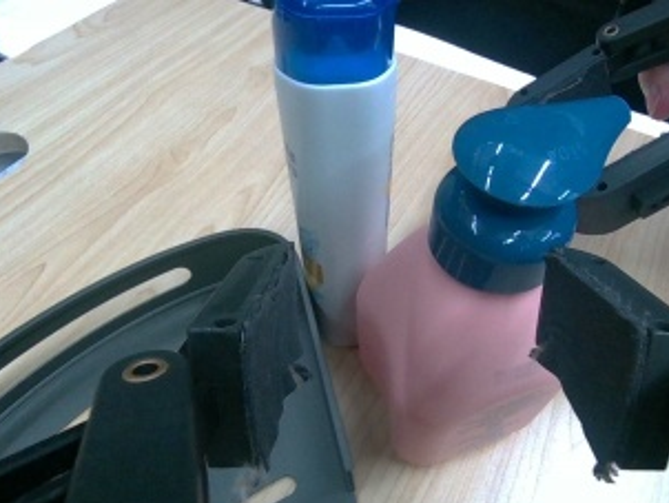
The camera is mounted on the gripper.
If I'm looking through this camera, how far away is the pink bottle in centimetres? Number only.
13.7
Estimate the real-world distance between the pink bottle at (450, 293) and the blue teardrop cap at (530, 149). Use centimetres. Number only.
4.6
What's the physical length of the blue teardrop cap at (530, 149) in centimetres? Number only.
3.8
